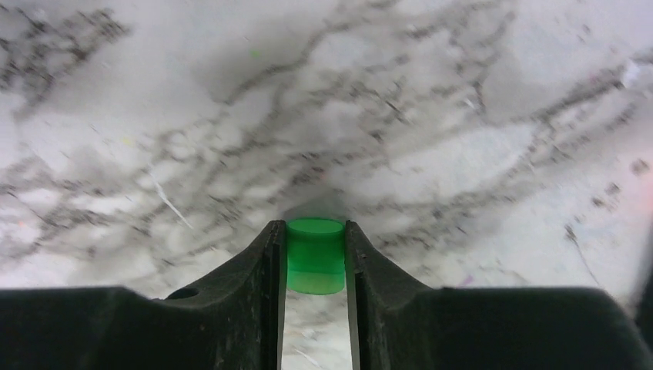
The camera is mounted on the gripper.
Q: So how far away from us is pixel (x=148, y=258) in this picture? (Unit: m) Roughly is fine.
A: 0.17 metres.
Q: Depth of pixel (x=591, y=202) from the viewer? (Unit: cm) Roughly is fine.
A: 14 centimetres.
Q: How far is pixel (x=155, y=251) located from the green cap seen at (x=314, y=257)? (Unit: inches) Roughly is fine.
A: 3 inches.
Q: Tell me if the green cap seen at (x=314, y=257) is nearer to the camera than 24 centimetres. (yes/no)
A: Yes.
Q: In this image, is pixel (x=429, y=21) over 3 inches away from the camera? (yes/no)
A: Yes.
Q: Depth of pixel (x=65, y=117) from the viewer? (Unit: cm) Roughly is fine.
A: 15 centimetres.
